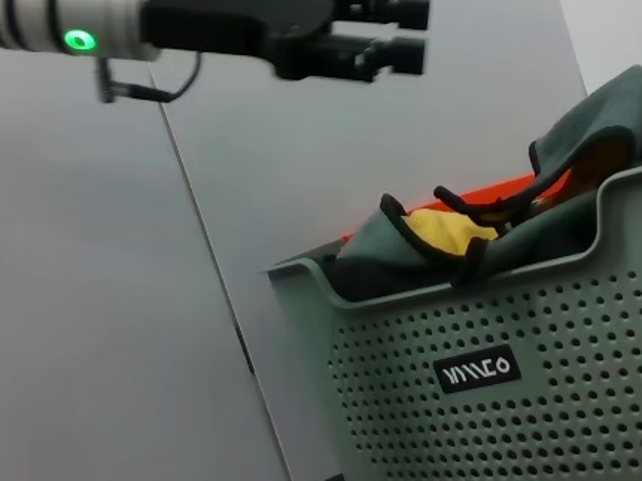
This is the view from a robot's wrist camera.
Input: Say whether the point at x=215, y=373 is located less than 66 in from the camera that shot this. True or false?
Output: True.
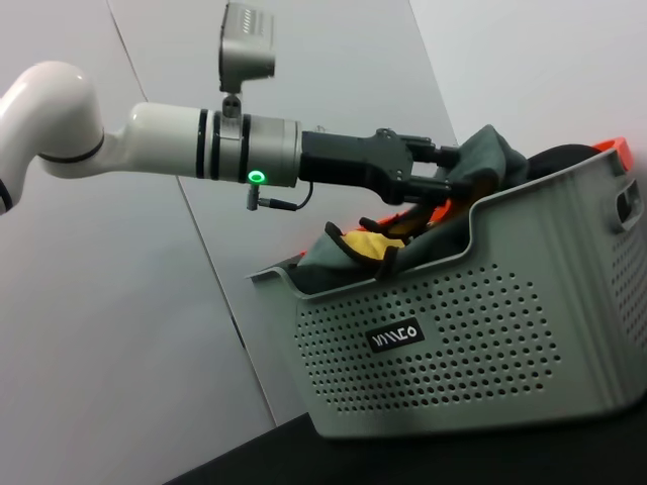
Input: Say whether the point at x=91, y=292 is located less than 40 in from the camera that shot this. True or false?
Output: True.
